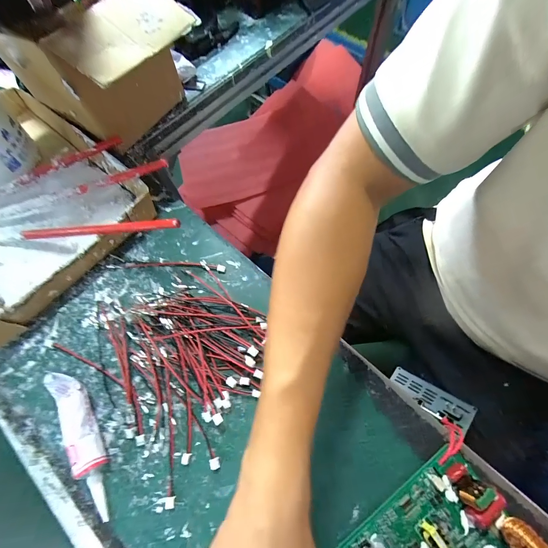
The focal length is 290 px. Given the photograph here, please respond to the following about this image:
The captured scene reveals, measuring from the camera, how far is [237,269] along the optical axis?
336 millimetres

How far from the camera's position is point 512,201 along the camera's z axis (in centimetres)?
23.4

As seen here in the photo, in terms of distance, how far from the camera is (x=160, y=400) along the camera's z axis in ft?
0.940

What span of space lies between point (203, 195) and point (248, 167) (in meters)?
0.181

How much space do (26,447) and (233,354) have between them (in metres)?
0.211

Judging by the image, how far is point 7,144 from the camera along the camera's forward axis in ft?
1.214

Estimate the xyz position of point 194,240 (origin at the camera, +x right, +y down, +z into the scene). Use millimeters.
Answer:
(-97, -41, 354)

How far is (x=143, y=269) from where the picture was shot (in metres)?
0.339

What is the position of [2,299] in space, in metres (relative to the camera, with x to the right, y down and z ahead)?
(-0.308, 0.029, 0.330)

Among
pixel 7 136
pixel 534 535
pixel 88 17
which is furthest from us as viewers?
pixel 7 136

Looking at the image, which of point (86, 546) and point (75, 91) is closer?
point (86, 546)

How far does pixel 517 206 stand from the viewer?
0.234 metres

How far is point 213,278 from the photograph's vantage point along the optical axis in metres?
0.333

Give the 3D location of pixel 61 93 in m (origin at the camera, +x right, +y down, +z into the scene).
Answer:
(-0.247, -0.210, 0.338)

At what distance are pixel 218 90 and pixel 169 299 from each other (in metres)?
0.358

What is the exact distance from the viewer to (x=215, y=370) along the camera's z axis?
0.289 m

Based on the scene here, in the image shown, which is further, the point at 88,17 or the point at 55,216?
the point at 55,216

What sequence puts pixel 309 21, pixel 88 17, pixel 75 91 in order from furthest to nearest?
pixel 309 21, pixel 75 91, pixel 88 17

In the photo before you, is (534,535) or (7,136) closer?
(534,535)

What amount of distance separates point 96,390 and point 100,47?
337 mm

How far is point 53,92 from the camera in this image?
0.356 metres

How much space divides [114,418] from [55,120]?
16.53 inches

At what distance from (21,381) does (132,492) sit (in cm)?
16.2
